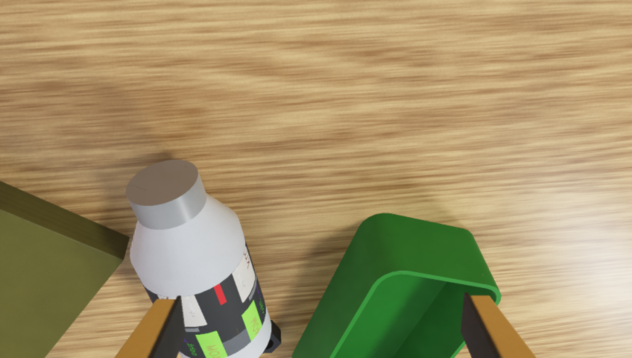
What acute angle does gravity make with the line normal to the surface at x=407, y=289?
0 deg.

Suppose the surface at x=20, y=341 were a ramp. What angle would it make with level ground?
0 deg.

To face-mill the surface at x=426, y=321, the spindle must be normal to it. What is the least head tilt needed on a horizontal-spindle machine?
0 deg.

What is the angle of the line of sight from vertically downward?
38 deg.

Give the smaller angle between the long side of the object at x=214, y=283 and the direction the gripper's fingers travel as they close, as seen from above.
83 deg.

